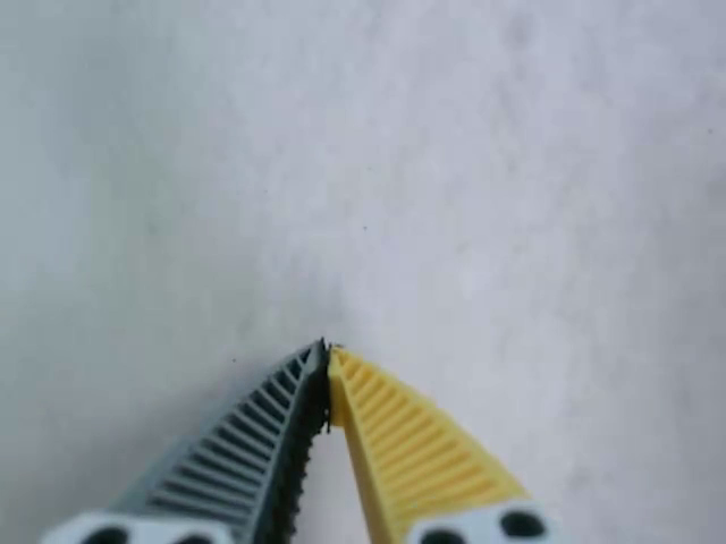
1. How far into the scene is the spot at pixel (526, 146), counting from the camera? (Unit: cm) A rough figure will do.
15 centimeters
2. What is the depth value of the spot at pixel (528, 210)? (Unit: cm) A rough figure will do.
14 centimeters
3. If I'm looking through this camera, how far away is the spot at pixel (373, 92)? (Unit: cm) A rough figure will do.
15 centimeters
4. From the viewpoint of this shot, is the spot at pixel (617, 472) under 28 centimeters away? (Y/N)
Y
5. Work out how far the spot at pixel (435, 65) is from the camera's viewpoint. (Unit: cm) A rough figure will do.
15 centimeters
6. Range to the spot at pixel (234, 513)? (Unit: cm) A rough figure will do.
8 centimeters
